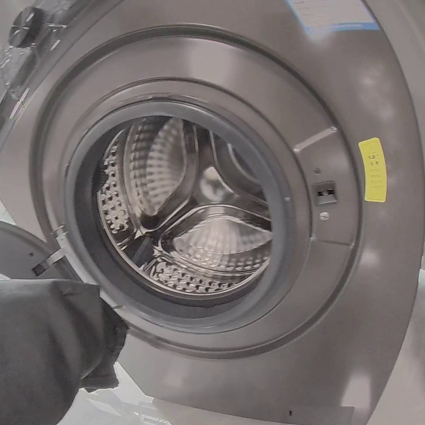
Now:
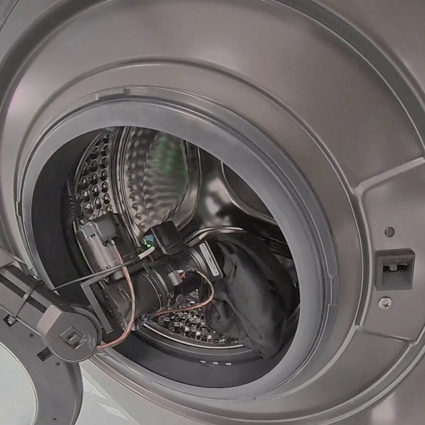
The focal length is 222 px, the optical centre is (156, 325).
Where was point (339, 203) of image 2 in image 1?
[286, 158]
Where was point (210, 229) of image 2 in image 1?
[204, 207]
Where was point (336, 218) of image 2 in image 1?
[285, 165]
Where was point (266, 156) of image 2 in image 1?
[244, 133]
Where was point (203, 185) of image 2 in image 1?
[197, 169]
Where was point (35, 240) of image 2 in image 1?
[70, 198]
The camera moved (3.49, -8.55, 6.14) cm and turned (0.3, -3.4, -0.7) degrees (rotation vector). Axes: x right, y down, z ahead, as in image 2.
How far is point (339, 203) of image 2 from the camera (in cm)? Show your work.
In image 1: (286, 158)
Lens distortion: too large to triangulate
Estimated depth: about 7.9 cm
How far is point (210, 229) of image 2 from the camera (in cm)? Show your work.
In image 1: (204, 207)
Lens distortion: too large to triangulate
Estimated depth: about 41.7 cm
